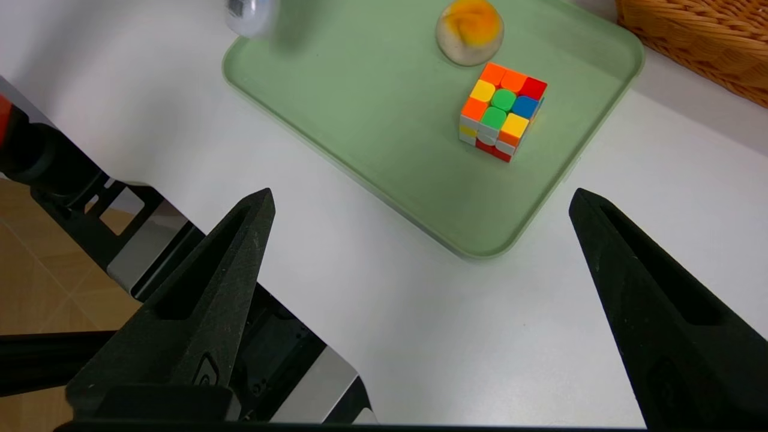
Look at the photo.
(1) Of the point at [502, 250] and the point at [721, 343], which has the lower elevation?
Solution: point at [502, 250]
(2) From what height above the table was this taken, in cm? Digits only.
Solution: 36.9
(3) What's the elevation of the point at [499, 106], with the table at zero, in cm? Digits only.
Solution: 5.8
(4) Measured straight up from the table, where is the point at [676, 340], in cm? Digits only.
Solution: 28.6
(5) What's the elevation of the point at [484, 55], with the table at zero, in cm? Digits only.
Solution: 1.8
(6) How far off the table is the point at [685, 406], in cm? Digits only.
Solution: 28.6
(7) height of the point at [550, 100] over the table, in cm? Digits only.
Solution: 0.0
